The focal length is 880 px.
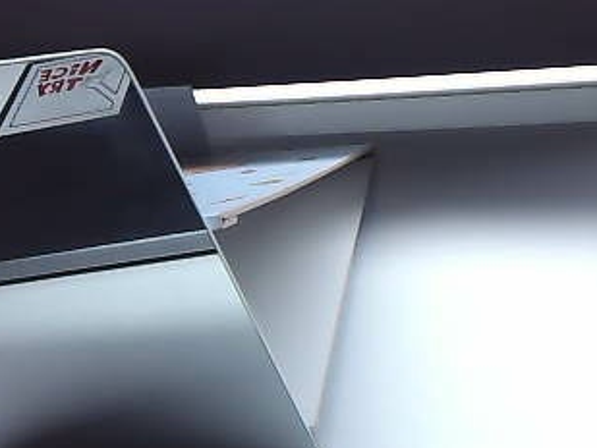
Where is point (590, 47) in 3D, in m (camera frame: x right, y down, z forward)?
(0.164, -0.100, 0.485)

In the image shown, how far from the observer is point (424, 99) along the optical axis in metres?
0.568

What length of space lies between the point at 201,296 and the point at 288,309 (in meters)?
0.161

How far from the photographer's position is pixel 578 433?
0.380 m

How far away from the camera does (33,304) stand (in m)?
0.327

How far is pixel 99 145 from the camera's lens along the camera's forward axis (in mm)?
269

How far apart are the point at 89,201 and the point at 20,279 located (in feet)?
0.168

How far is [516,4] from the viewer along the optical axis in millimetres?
472

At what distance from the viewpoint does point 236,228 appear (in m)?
0.522

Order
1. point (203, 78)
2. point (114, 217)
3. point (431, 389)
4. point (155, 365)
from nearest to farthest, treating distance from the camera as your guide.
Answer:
1. point (114, 217)
2. point (155, 365)
3. point (431, 389)
4. point (203, 78)

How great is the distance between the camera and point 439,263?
468mm

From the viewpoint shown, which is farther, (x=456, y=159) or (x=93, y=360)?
(x=456, y=159)

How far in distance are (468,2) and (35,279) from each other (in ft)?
0.932

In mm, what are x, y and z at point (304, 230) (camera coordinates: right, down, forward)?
(3, 4, 506)

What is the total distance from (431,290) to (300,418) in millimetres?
122

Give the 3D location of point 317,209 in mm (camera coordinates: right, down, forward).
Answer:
(11, -9, 517)

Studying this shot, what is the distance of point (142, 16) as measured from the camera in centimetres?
53.6

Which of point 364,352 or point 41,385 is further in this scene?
point 364,352

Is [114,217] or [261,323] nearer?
[114,217]

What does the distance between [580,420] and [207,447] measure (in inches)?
6.51

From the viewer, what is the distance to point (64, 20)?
0.554 meters

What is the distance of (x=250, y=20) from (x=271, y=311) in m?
0.175

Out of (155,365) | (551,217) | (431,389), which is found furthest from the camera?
(551,217)
